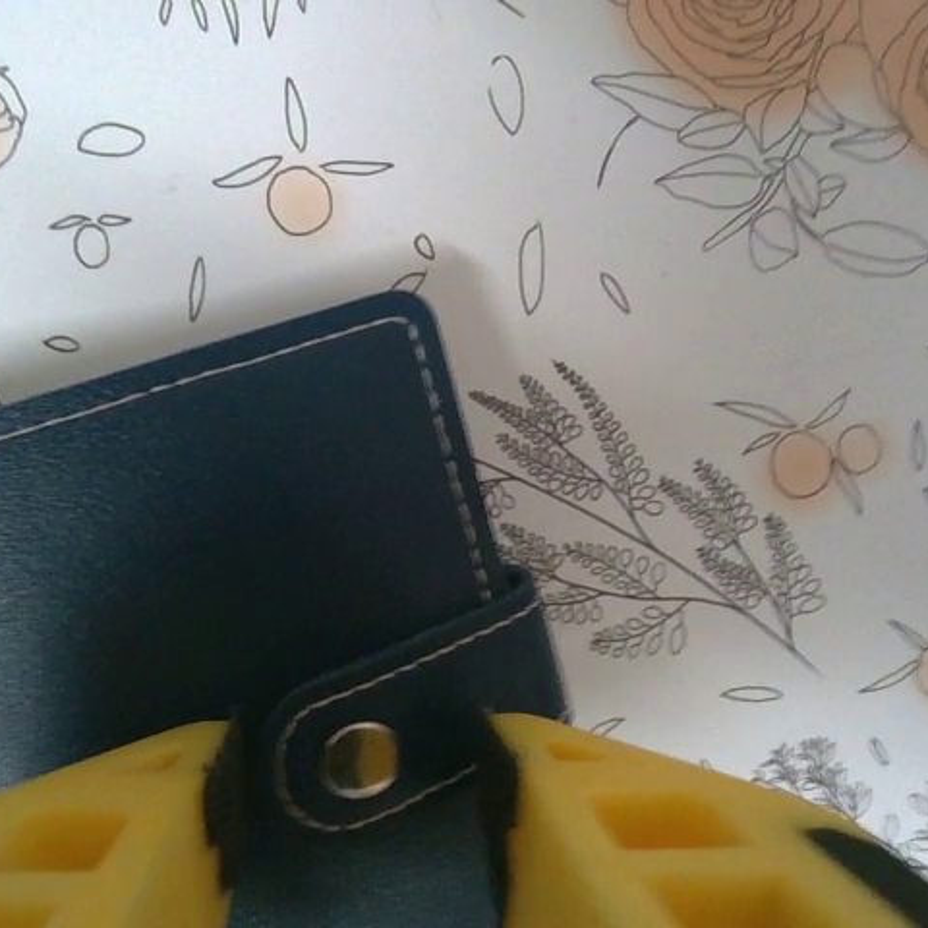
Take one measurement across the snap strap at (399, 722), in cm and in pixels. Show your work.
Real span ≈ 3.9 cm
Opposite edges: (272, 795), (548, 639)
Apparent span = √((548 - 272)² + (795 - 639)²) = 317 px
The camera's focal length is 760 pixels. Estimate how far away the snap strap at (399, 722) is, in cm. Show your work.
Depth = focal length · real span / apparent span = 760 · 3.9 / 317 = 9.4 cm
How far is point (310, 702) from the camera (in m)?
0.086
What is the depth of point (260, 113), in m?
0.101
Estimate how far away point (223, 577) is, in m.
0.087
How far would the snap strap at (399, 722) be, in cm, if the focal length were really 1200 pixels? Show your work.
Depth = focal length · real span / apparent span = 1200 · 3.9 / 317 = 14.8 cm
